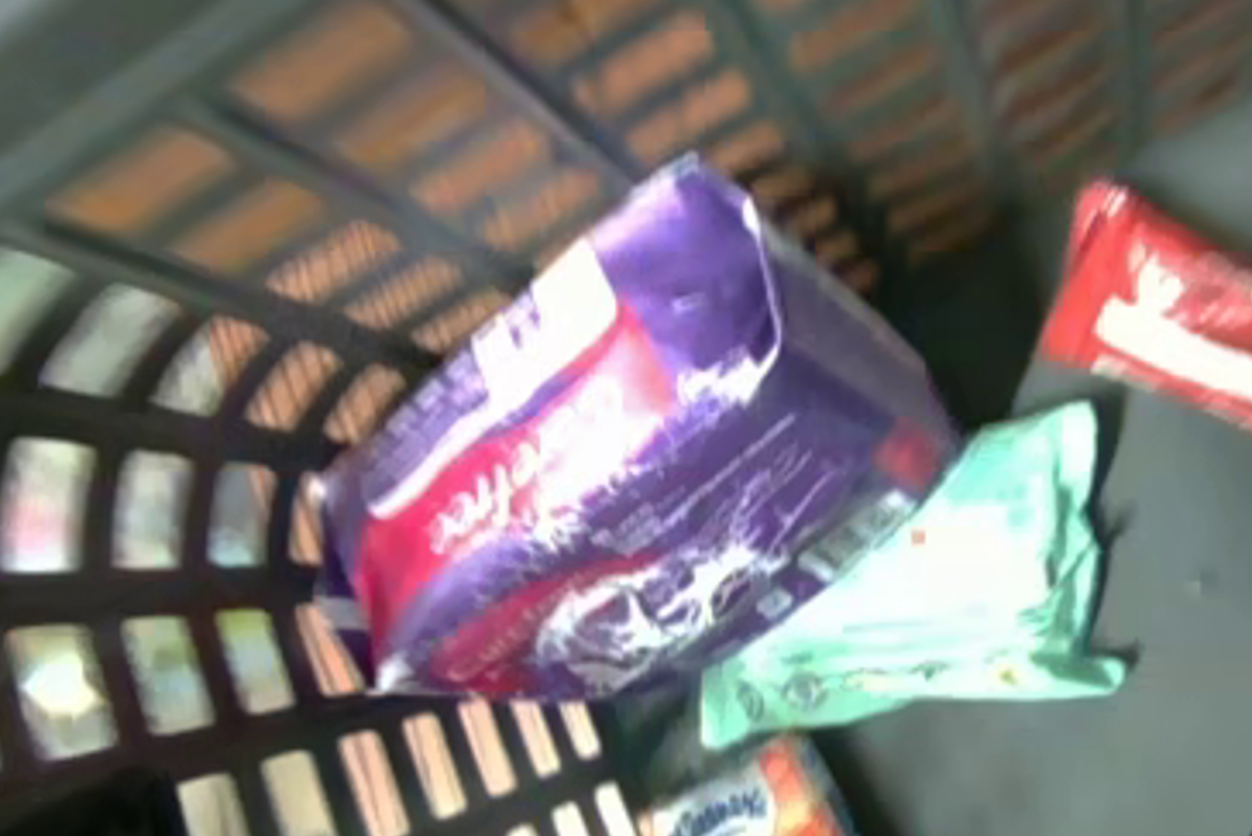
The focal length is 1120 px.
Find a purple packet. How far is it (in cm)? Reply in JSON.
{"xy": [679, 435], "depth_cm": 21.9}
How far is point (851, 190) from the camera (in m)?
0.27
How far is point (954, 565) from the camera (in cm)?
30.1
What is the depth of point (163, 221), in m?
0.18
